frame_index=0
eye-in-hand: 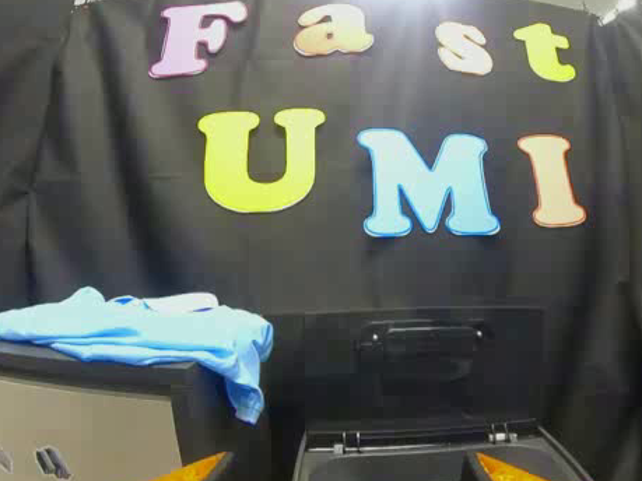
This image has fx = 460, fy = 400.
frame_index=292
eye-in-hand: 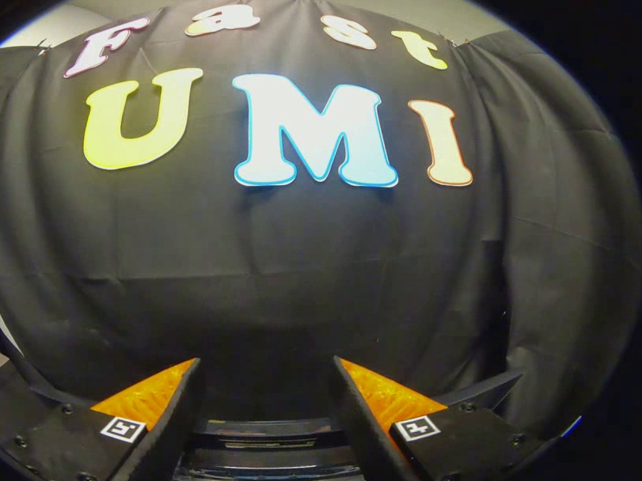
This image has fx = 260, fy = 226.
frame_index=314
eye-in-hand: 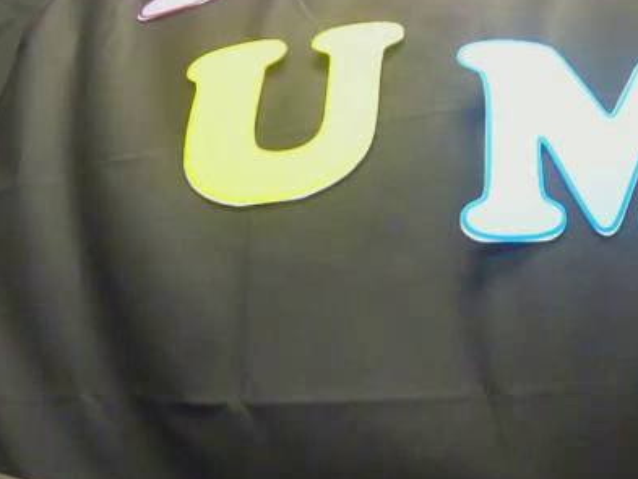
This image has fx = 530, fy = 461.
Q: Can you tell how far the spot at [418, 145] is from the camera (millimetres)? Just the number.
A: 656
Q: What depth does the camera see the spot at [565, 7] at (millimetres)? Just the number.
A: 644
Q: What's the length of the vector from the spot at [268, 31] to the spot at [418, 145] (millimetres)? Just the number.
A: 366
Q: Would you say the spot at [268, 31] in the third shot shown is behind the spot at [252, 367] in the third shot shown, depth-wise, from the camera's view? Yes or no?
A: yes
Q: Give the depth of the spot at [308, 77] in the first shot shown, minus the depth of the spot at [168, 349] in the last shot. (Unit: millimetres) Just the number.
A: 496
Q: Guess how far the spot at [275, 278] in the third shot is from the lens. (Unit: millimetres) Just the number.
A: 671
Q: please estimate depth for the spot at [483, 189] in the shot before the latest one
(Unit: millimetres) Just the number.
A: 648
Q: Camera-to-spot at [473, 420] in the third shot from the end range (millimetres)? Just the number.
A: 599
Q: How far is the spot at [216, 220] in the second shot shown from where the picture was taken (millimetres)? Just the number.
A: 476
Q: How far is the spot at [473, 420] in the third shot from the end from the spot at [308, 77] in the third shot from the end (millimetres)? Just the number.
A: 1049
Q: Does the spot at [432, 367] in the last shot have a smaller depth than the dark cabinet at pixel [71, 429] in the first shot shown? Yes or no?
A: no
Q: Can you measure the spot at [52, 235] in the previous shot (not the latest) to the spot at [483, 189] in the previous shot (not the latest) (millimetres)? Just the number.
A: 1181
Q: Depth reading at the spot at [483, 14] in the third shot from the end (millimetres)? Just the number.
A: 1252
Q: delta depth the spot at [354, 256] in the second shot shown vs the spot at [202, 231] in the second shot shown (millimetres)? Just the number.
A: 72
